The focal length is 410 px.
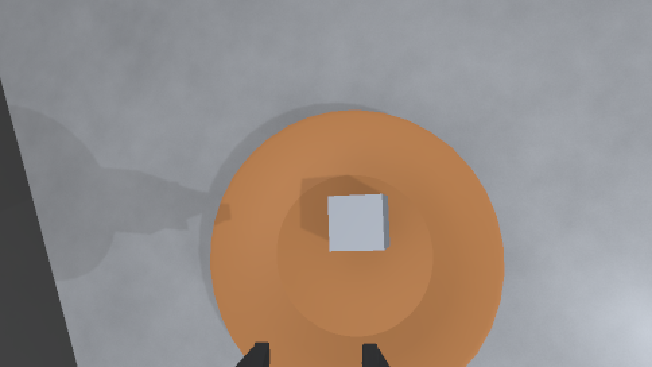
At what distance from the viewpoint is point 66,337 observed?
641mm

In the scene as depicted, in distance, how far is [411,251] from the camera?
0.881 feet

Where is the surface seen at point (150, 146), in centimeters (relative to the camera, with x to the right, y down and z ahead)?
(-13.6, -2.9, 32.9)

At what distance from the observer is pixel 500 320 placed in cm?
25.6

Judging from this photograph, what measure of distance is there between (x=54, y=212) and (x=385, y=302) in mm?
276

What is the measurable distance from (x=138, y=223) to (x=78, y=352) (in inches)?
4.38

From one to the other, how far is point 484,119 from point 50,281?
0.678 metres

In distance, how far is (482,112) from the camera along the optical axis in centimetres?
26.7

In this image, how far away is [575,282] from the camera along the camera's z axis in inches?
9.70

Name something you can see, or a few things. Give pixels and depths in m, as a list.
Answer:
- block [359,223]: 0.245 m
- plate [357,293]: 0.276 m

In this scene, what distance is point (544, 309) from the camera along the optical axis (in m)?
0.250

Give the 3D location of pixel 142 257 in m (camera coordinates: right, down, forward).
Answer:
(-0.140, 0.056, 0.324)

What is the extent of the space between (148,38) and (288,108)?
134 mm

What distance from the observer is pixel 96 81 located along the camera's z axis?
345 mm

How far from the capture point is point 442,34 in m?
0.277
